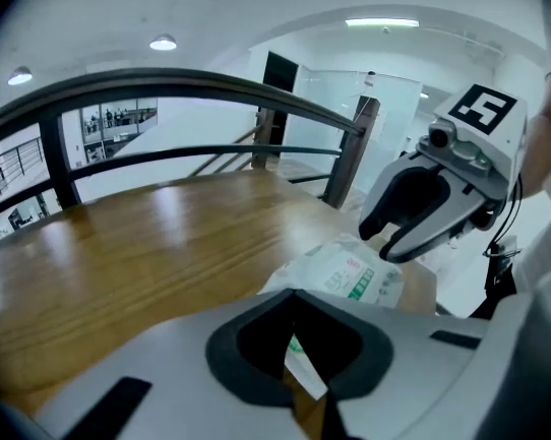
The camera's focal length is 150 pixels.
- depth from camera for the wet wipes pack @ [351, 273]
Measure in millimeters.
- approx. 153 mm
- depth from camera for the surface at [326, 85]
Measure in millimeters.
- approx. 2670 mm
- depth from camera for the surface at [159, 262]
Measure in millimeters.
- approx. 180 mm
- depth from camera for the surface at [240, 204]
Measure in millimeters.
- approx. 325 mm
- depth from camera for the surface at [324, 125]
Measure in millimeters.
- approx. 2929 mm
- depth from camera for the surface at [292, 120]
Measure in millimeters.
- approx. 3377 mm
